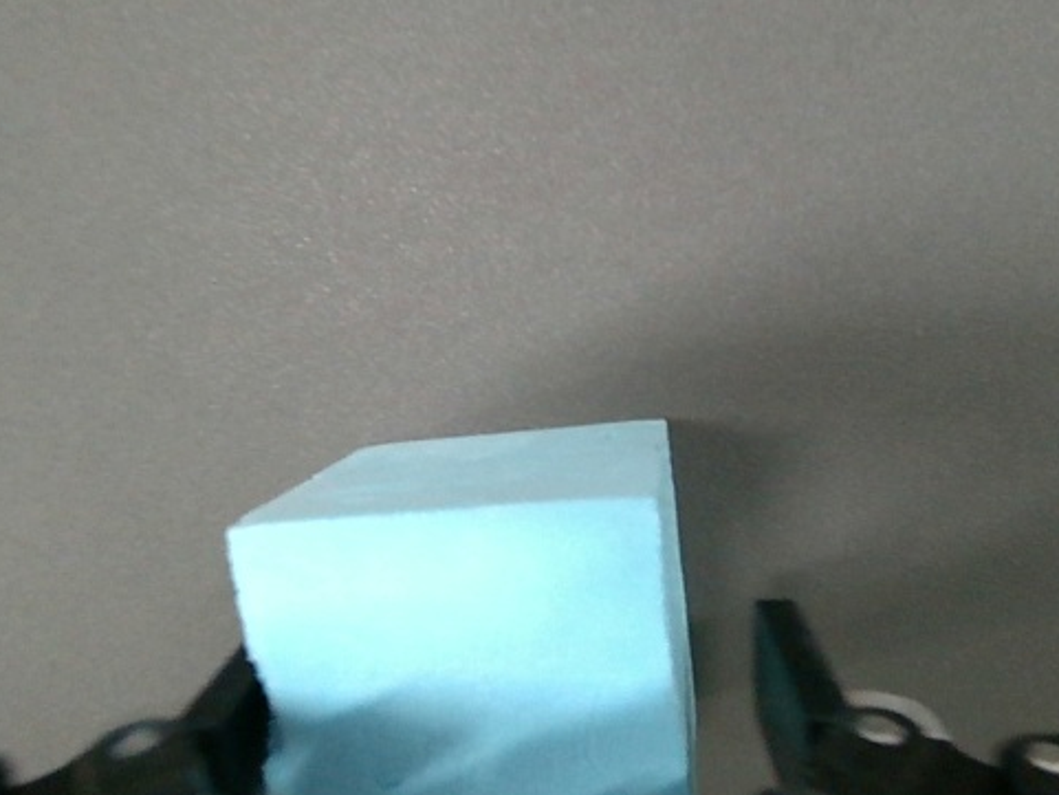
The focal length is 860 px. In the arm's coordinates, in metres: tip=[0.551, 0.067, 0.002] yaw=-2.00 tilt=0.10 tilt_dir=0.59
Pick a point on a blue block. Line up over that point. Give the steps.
Blue block: pixel (470, 644)
Spot straight below the gripper: (538, 666)
Offset right in the image ≈ -0.001 m
Offset up in the image ≈ 0.022 m
Image right, in the arm's axes = (cos(yaw), sin(yaw)) = (cos(-2.00), sin(-2.00)) = (-0.416, -0.909)
Image up, in the arm's axes = (-sin(yaw), cos(yaw)) = (0.909, -0.416)
Move = offset right × image right + offset up × image up = -0.001 × (-0.416, -0.909) + 0.022 × (0.909, -0.416) = (0.020, -0.008) m
Target = tip + move = (0.551, 0.067) + (0.020, -0.008) = (0.571, 0.059) m
Length of the move = √(0.020² + (-0.008)²) = 0.022 m
Lined up before the move (within 0.02 m)? 0.022 ≥ 0.02, so no
